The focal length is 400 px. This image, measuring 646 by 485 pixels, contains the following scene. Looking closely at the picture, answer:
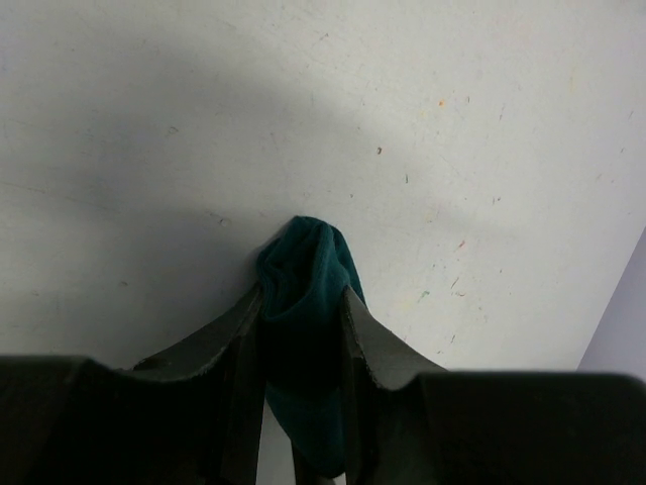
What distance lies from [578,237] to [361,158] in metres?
0.325

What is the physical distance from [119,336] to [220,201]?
5.3 cm

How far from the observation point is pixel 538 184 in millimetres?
283

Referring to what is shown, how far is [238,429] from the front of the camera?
0.083 m

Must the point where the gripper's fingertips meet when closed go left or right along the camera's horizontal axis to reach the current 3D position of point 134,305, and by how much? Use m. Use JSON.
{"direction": "left", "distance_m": 0.053}

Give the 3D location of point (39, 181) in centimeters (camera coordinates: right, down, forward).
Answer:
(-7.0, -1.6, 9.7)

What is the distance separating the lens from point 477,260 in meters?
0.263

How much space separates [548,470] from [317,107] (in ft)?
0.433

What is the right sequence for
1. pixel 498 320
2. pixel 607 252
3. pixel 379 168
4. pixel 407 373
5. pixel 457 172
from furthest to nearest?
pixel 607 252
pixel 498 320
pixel 457 172
pixel 379 168
pixel 407 373

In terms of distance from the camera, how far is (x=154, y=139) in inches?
4.36

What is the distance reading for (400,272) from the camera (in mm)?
211

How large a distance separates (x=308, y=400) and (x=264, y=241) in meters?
0.058

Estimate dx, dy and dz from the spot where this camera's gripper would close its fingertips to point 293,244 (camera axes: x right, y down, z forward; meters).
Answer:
(-0.005, -0.018, 0.001)

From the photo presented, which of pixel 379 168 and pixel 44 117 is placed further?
pixel 379 168

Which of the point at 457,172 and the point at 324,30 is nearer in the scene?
the point at 324,30

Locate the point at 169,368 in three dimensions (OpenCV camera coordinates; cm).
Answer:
(-2.7, 2.2, 7.0)

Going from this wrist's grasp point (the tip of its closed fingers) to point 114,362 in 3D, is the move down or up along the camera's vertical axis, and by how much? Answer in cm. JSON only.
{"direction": "down", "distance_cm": 2.0}

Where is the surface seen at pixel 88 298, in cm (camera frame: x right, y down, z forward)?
(-6.8, 1.6, 11.4)

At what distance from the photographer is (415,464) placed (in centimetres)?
3.8

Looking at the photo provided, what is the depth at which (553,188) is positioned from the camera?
30.3cm

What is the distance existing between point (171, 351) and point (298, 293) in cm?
6.2

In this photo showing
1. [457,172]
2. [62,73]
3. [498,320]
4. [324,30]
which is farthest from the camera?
[498,320]

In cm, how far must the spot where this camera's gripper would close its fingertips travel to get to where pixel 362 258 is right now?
4.7

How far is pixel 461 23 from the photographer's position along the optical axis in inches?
6.85

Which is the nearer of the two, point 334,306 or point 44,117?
point 44,117

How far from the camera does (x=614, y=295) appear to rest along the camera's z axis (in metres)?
0.617

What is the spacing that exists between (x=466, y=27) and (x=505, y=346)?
28.0 cm
